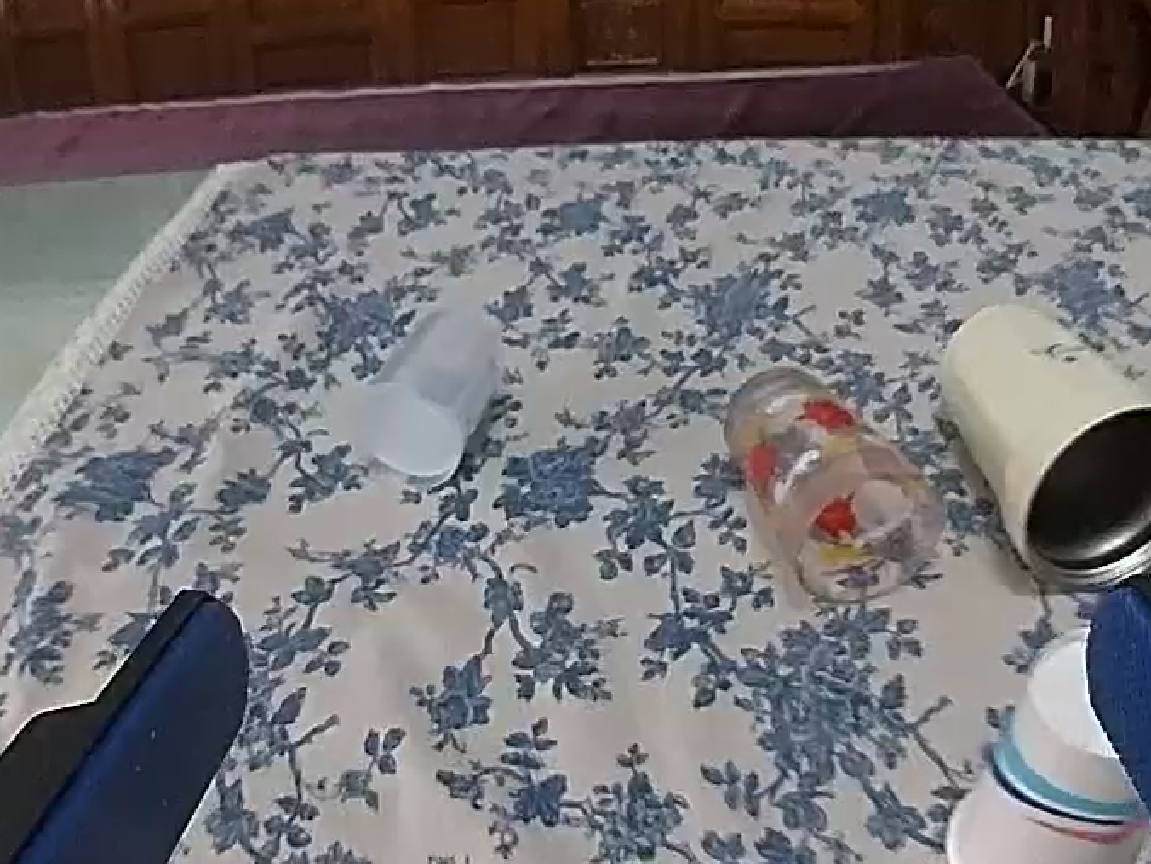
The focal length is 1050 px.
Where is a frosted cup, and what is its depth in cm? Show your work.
Location: (440, 380)
Edges: (385, 463), (491, 321)
Size in pixels = √((491 - 385)² + (463 - 321)²) = 177 px
True size ≈ 9.0 cm
Distance from the camera = focal length × true size / size in pixels = 1050 × 9.0 / 177 = 53.4 cm
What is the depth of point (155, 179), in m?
0.872
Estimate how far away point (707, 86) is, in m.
1.402
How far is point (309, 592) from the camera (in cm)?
42.2
